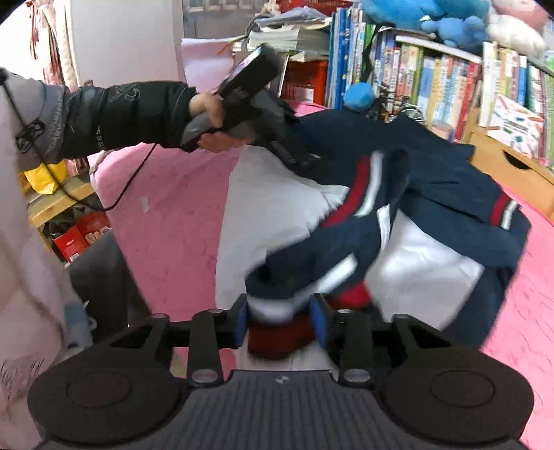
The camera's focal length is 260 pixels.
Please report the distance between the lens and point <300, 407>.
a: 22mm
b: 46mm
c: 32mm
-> b: 46mm
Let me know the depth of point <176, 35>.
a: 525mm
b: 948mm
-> a: 525mm
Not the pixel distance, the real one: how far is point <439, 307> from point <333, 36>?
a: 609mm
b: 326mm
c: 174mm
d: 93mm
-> a: 609mm
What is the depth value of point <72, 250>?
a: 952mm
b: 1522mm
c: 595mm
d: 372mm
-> a: 952mm
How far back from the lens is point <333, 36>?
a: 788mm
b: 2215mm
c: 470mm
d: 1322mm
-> c: 470mm
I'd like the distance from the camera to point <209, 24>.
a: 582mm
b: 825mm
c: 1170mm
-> a: 582mm
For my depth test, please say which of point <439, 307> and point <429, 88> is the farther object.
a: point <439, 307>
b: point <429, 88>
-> b: point <429, 88>
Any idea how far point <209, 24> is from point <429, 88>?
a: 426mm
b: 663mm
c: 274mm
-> b: 663mm
